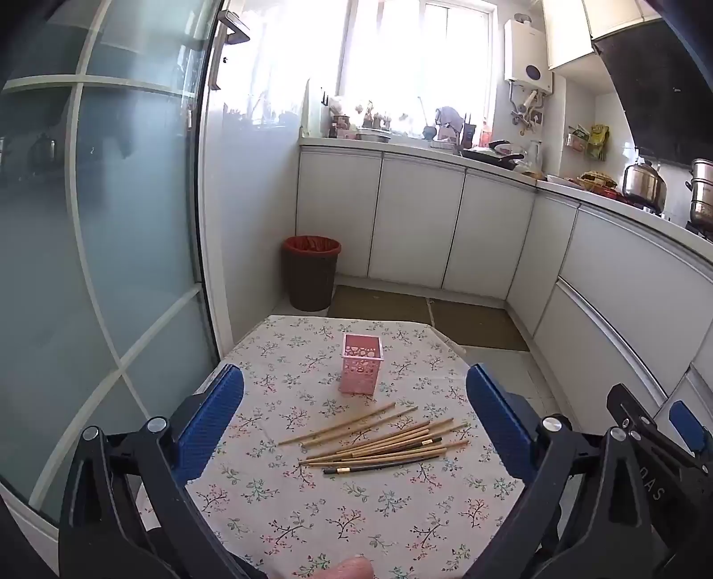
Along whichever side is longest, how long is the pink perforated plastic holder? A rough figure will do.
12 centimetres
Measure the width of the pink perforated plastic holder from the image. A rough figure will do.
7 centimetres
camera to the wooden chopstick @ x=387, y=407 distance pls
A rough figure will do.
50 centimetres
